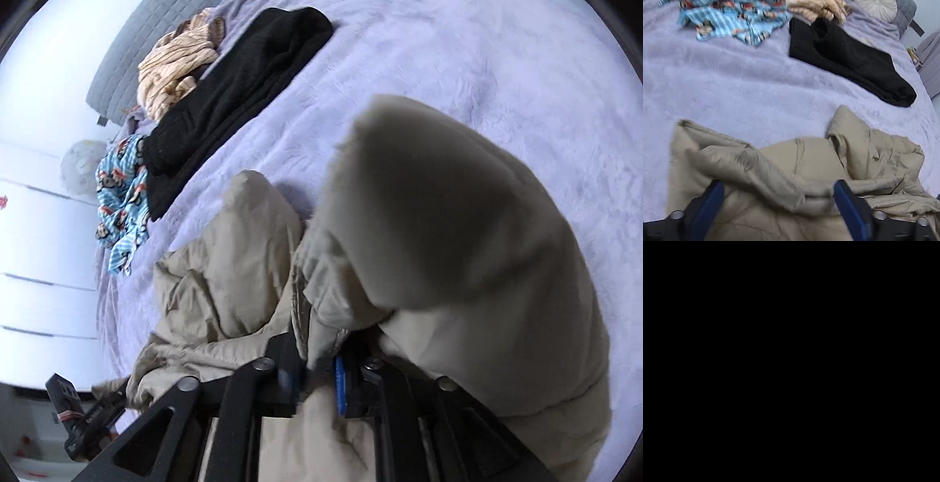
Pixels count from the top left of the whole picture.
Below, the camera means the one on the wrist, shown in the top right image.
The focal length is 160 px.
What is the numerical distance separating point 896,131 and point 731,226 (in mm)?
464

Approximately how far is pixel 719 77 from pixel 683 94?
0.247 feet

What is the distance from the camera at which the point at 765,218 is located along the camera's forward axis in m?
0.158

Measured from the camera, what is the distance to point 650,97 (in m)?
0.208

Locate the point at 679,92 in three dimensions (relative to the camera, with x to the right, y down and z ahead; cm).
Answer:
(-18.9, -5.3, 23.3)

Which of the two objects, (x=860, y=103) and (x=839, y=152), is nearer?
(x=839, y=152)

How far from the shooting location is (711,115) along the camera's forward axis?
24.0 cm

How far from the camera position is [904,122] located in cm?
45.0

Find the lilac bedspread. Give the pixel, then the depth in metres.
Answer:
(643, 104), 0.196 metres

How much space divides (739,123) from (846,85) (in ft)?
0.926

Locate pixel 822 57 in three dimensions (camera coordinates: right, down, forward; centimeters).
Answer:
(8.2, -16.6, 40.6)

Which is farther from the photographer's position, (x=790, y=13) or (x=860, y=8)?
(x=860, y=8)

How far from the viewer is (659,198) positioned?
0.147m

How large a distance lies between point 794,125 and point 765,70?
0.127 metres

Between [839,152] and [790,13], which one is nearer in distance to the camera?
[839,152]

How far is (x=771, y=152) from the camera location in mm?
216

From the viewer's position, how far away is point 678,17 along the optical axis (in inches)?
13.20

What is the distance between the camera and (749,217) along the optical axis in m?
0.153
